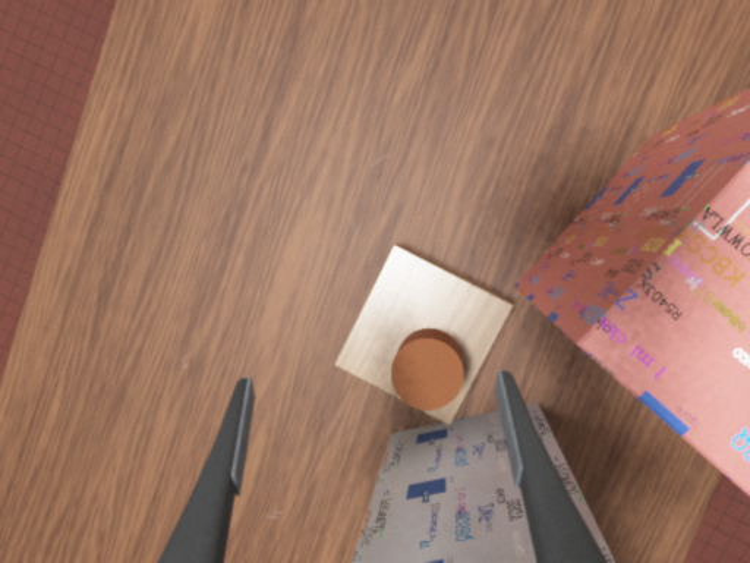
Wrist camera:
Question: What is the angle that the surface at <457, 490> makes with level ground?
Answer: 90°

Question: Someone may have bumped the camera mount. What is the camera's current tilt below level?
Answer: 82°

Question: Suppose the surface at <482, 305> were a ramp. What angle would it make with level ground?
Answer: 0°

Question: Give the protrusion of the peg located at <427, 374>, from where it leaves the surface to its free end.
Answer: 32mm

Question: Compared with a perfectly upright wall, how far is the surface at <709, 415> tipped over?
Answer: 90°

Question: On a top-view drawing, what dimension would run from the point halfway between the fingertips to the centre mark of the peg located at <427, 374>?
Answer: 28mm

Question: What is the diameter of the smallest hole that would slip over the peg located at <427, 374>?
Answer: 32mm

